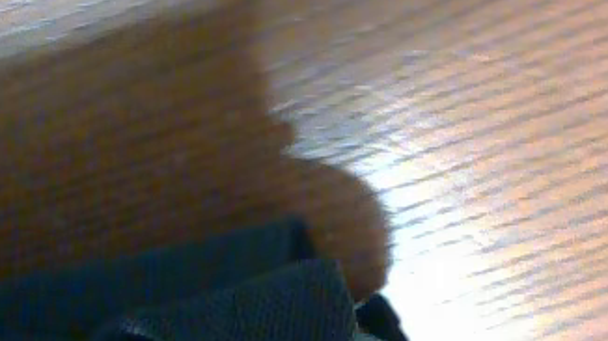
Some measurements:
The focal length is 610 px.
Kindly provide the distance between the point at (265, 172) and the point at (444, 101). Give it in cm. Round it. Answer in a sentence. The Euclidean distance from the point at (265, 172) to the point at (444, 101) measures 4 cm.
Give me the range from the camera to the point at (433, 4). Give it in cm. Round it. Answer in a sentence. In camera coordinates, the point at (433, 4) has a depth of 13 cm.
Say the depth of the point at (165, 90). Give it in cm. Round it. Answer in a sentence. The z-distance from the camera to the point at (165, 90) is 13 cm.
please estimate depth for the point at (444, 101)
Give it in cm. Round it. Answer in a sentence. The point at (444, 101) sits 13 cm from the camera.
